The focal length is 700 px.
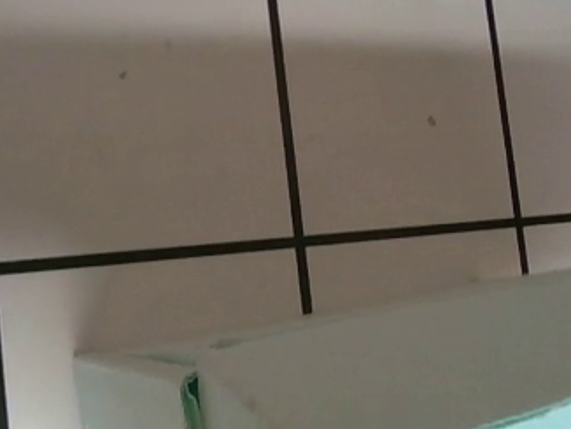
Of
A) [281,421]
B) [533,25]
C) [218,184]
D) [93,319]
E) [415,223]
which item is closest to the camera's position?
[281,421]

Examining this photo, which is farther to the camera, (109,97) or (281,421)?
(109,97)

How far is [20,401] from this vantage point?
192 millimetres

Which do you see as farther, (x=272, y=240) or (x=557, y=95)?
(x=557, y=95)

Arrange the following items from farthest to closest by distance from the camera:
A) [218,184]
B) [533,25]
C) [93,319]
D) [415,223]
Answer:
[533,25] > [415,223] > [218,184] > [93,319]

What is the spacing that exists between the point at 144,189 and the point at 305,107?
0.216ft

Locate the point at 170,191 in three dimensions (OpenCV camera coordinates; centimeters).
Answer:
(-3.7, -0.7, 22.0)

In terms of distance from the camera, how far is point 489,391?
0.097 meters

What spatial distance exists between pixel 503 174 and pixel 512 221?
1.9 centimetres

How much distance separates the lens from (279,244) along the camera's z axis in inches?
9.21

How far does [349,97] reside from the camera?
9.98 inches

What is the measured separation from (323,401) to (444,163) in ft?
0.634

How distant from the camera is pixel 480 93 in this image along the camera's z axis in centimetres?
28.1

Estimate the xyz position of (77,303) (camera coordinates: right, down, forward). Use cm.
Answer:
(-6.1, 2.6, 20.3)

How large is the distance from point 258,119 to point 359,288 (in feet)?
0.225

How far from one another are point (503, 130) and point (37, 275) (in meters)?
0.189

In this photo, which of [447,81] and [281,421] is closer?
[281,421]

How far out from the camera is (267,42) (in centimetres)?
24.2

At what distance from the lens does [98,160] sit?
0.211 m

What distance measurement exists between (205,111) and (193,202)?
0.031 meters

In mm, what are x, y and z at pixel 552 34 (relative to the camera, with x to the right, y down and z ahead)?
(115, -78, 304)

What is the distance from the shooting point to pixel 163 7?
0.227m

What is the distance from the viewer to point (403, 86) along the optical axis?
0.265 metres
